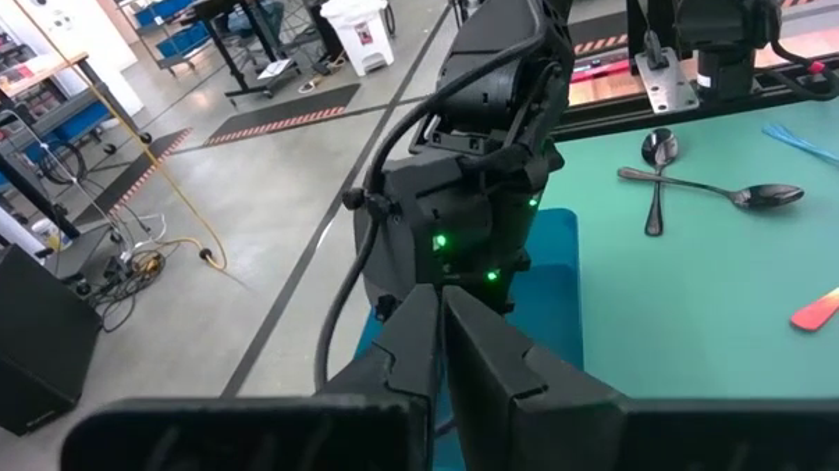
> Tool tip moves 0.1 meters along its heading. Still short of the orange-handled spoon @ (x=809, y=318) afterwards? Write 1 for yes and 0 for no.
1
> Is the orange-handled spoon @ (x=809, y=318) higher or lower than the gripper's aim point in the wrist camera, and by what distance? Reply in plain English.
Approximately 0.128 meters down.
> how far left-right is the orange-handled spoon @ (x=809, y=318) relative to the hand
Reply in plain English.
My estimate is 0.302 meters right.
